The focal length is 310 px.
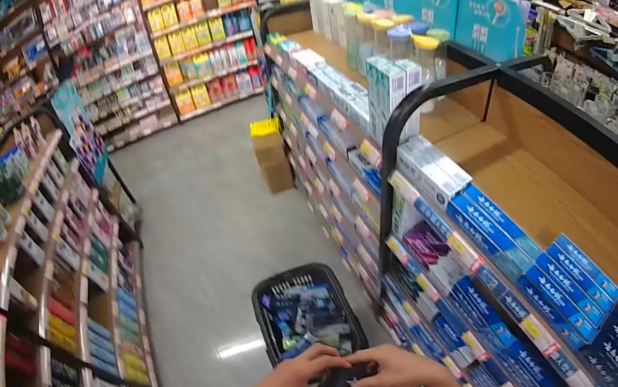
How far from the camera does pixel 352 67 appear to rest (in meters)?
1.08

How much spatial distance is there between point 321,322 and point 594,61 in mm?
2499

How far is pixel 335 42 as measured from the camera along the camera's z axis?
131.9 cm

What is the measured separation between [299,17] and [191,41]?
162.9 centimetres

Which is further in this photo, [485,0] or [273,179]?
[273,179]

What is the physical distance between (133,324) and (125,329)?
0.510 ft

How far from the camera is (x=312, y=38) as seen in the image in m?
1.51

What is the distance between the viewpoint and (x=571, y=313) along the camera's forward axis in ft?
1.11

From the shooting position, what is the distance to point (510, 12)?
0.58m

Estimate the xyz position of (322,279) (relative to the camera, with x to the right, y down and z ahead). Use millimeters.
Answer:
(54, 395, 1365)

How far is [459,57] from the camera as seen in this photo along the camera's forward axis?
2.501 ft

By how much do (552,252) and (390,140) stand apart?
0.44m

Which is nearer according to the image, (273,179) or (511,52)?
(511,52)

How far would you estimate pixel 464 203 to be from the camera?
0.56m

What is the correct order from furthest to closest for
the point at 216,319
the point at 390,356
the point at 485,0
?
the point at 216,319 > the point at 485,0 > the point at 390,356

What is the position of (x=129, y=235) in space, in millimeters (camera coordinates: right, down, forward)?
(-1339, 335, 1971)

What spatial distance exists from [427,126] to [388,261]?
50.5cm

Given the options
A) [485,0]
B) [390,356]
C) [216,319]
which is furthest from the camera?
[216,319]

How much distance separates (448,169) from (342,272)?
1.26 m

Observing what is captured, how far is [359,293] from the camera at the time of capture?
1667 millimetres

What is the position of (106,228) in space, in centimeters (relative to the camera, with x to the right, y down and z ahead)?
(-130.2, 25.6, 163.6)

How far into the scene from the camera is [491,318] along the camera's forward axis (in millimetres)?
577
